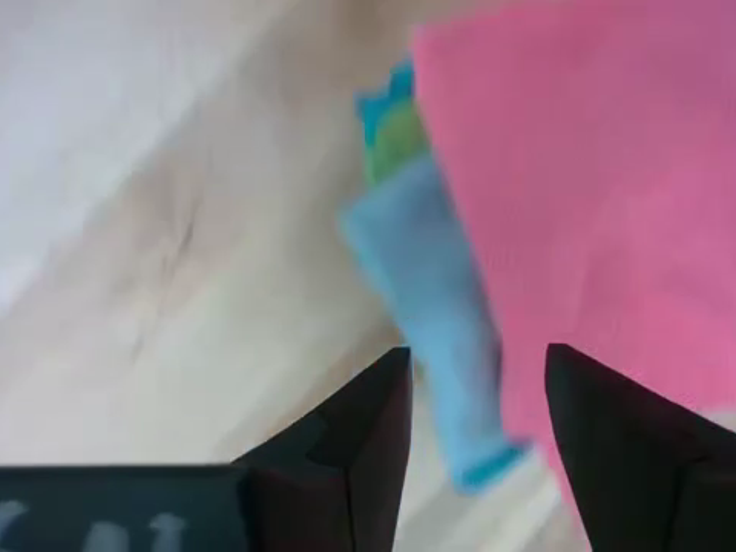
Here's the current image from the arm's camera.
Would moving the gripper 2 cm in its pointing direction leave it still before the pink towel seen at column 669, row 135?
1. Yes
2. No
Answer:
1
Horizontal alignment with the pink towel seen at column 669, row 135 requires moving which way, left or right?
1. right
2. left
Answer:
1
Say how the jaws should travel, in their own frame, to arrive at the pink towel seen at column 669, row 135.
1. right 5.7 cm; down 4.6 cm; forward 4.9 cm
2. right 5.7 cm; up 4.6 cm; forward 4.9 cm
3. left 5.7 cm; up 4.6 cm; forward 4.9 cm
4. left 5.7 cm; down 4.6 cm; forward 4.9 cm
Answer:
2
